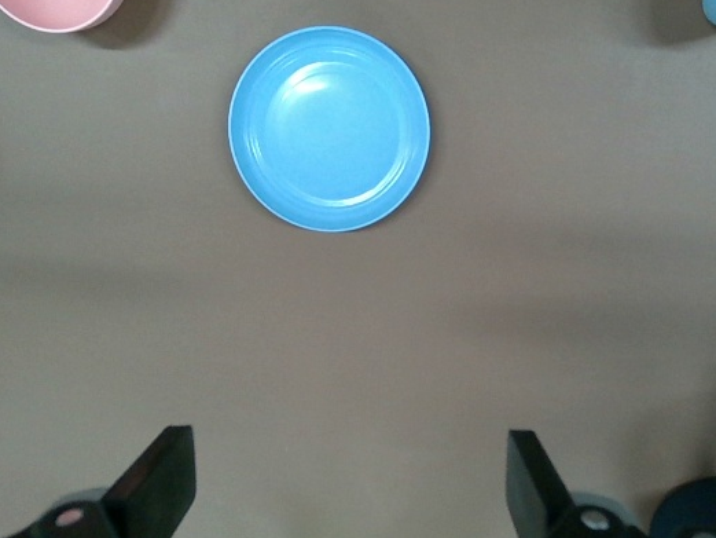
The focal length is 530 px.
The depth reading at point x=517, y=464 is 13.4 cm.
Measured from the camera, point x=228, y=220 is 58.1 cm away.
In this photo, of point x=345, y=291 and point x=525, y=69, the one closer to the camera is point x=525, y=69.
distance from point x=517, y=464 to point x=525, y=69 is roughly 46.8 cm
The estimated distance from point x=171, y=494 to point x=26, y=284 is 58.4 cm.
